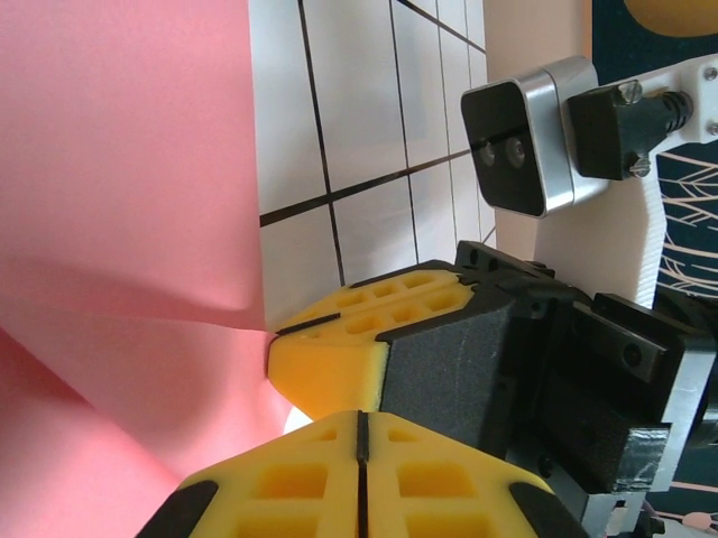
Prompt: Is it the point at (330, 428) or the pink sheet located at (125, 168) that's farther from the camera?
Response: The pink sheet located at (125, 168).

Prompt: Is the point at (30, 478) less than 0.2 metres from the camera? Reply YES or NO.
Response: YES.

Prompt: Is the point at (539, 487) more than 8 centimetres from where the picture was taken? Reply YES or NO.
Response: NO.

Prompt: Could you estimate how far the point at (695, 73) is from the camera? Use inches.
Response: 4.6 inches.

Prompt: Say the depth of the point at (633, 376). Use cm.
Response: The camera is 11.3 centimetres from the point at (633, 376).

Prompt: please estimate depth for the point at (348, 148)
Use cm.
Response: 20.5 centimetres or so.

